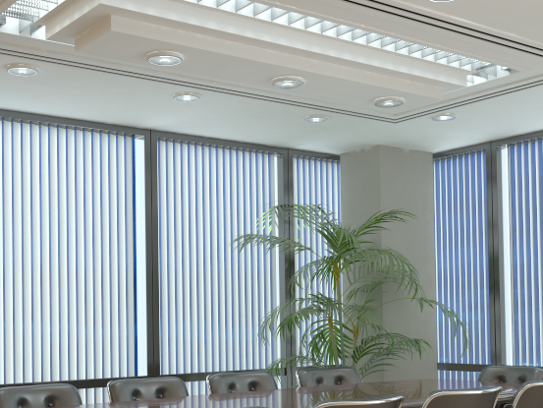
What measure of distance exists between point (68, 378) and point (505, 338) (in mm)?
4296

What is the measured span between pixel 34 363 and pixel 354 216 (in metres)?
3.68

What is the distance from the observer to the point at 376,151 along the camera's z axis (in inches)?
354

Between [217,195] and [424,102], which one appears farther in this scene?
[217,195]

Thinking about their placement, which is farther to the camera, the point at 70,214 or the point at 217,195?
the point at 217,195

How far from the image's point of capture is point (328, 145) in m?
8.94

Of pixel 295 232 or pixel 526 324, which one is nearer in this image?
pixel 526 324

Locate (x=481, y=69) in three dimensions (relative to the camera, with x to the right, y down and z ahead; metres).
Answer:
(1.52, -0.96, 6.40)

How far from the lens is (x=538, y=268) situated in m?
8.47

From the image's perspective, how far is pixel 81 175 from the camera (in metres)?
7.74

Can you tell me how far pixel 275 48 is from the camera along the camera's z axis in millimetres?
5473

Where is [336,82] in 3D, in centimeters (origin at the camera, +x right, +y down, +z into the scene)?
(43, -81, 593)

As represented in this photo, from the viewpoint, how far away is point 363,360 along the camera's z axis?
29.2ft

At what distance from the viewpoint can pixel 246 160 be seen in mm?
8861

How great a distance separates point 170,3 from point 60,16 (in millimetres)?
658

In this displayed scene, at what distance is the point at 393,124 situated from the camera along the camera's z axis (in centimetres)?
799

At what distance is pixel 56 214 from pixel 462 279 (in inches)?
170

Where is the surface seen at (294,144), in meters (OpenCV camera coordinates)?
(0.23, -0.60, 8.86)

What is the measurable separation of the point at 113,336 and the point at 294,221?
241cm

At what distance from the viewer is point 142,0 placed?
483cm

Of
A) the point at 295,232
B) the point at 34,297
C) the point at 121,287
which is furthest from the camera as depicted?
the point at 295,232

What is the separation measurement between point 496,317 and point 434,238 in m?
1.29

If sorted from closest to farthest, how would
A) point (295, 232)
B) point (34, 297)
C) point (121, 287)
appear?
point (34, 297)
point (121, 287)
point (295, 232)
